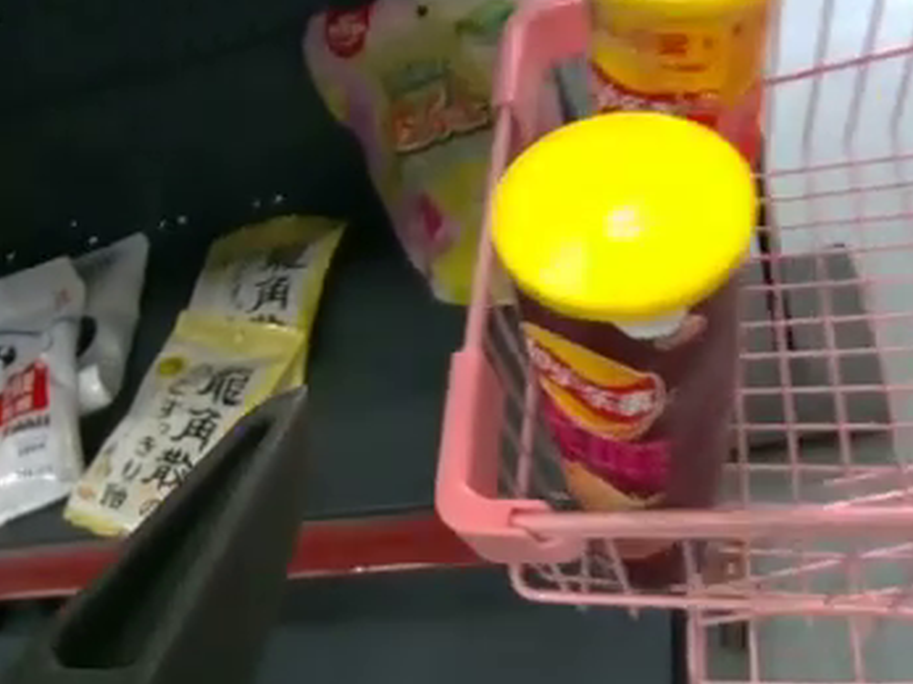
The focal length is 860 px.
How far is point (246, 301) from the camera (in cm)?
68.5
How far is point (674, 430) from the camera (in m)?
0.258
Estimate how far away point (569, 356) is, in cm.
22.9
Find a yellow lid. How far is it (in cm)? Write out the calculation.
Location: (624, 198)
Edges: (493, 217), (753, 217)
Size in pixels = 753 - 493 = 260 px
Real size: about 6.5 cm
Distance = focal length * real size / size in pixels = 860 * 6.5 / 260 = 21.5 cm
